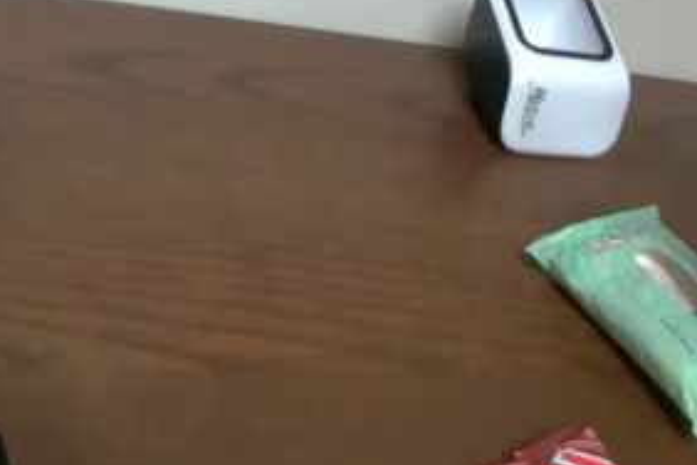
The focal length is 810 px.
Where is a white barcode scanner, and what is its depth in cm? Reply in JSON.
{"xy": [544, 65], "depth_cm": 49.7}
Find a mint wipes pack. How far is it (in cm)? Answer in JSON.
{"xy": [683, 317], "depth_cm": 36.6}
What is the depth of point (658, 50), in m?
0.681
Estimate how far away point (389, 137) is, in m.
0.501
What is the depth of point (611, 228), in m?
0.423
